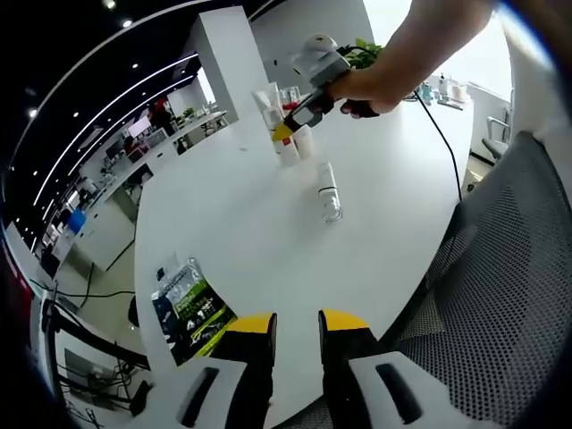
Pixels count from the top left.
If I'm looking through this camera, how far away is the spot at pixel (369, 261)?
It's 8 inches away.
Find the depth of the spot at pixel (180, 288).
Somewhere near 10 inches.
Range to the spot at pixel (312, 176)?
14 inches or so.
